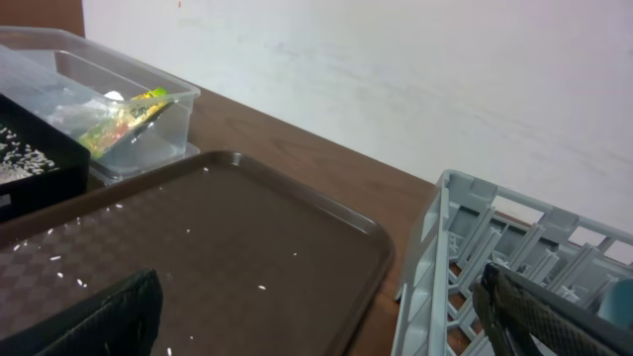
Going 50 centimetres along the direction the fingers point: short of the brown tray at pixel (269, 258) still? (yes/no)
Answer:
no
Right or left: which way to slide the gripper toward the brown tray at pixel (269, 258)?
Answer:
left
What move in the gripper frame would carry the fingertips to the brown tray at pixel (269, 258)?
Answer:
4.7 centimetres to the left, 14.6 centimetres down, 19.7 centimetres forward
